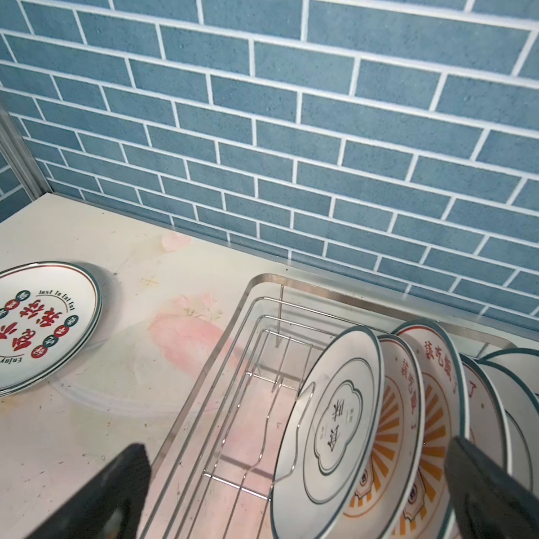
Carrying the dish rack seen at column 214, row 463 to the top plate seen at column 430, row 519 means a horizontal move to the right in the frame.
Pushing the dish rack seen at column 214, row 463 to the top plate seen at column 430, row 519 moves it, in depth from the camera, closer
